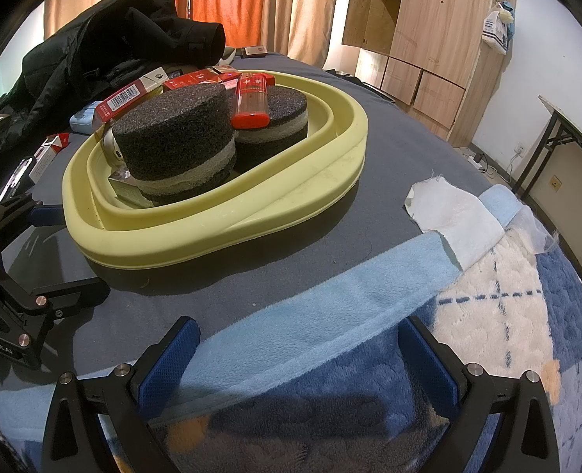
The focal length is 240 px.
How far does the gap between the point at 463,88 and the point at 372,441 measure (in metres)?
1.76

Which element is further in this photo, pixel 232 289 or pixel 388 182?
pixel 388 182

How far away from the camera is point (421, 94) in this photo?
1342 mm

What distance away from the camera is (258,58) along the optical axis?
0.49 meters

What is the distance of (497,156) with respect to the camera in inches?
51.59

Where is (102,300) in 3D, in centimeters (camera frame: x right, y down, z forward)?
(-13.5, 4.3, 13.4)

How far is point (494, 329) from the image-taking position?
0.11 m

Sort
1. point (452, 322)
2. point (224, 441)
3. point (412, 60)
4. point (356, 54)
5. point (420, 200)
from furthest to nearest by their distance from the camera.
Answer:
point (356, 54) > point (412, 60) > point (420, 200) > point (452, 322) > point (224, 441)

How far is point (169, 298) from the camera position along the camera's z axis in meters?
0.14

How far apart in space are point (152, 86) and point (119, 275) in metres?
0.21

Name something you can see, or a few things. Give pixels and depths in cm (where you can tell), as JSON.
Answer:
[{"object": "blue blanket", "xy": [315, 393], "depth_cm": 10.6}, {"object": "red-capped container", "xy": [251, 100]}]

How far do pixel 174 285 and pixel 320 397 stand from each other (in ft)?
0.36

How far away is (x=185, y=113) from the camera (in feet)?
0.38

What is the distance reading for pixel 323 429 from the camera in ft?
0.31

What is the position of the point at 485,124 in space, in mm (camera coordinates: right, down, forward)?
(1462, -887, 1290)

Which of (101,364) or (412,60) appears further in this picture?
(412,60)

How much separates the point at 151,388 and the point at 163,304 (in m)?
0.08

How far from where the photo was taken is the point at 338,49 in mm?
1702
